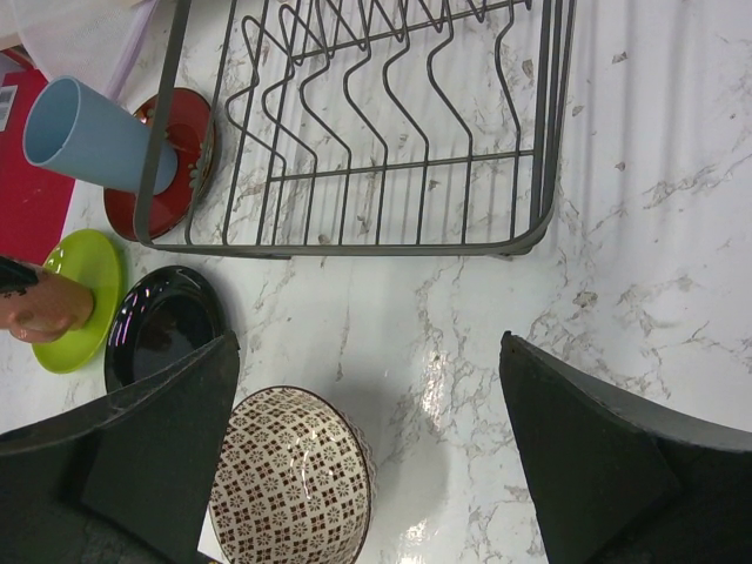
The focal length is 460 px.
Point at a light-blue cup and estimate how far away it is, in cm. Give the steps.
Location: (79, 135)
Edges: (75, 178), (101, 95)
Size in pixels = sqrt((101 - 75)^2 + (178 - 95)^2) = 87 px
Real size: about 7.2 cm
Depth = focal length * real size / size in pixels = 460 * 7.2 / 87 = 38.1 cm
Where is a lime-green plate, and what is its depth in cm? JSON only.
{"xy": [85, 257], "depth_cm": 48.8}
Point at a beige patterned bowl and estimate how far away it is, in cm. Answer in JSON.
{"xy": [290, 502], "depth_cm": 25.2}
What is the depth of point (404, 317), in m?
0.32
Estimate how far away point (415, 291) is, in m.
0.32
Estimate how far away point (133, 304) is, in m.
0.42
